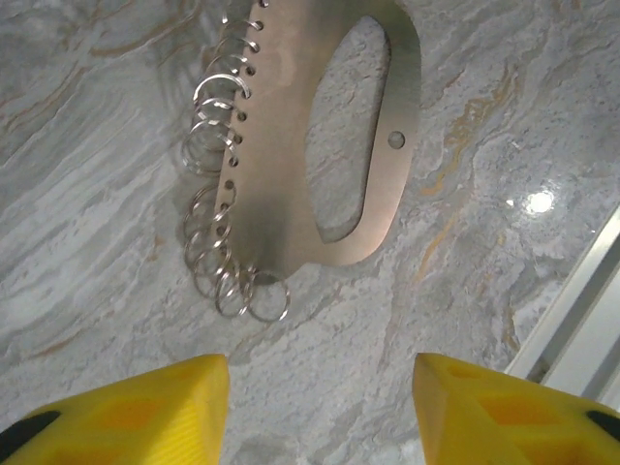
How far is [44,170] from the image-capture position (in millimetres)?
163

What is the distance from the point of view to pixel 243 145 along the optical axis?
170 millimetres

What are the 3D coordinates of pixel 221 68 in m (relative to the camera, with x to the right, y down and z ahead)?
(-0.042, -0.074, 0.169)

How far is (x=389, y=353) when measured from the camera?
17.7 cm

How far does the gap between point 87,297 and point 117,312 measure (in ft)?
0.047

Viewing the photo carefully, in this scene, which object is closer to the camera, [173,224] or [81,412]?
[81,412]

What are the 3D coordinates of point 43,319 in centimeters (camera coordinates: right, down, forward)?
(-11.8, 3.8, 16.4)

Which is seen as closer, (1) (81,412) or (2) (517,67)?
(1) (81,412)

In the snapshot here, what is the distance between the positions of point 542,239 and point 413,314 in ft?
0.241

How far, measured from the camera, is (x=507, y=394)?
7.0cm

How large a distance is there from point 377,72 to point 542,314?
0.141m

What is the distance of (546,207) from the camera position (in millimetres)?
183

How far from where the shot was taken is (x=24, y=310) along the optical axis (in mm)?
163

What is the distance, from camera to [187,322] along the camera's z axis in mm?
169

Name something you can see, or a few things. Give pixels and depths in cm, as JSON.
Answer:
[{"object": "marble table", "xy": [504, 145], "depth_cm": 18.1}]

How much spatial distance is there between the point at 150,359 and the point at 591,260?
8.44 inches

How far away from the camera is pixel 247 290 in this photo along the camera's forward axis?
0.171 m
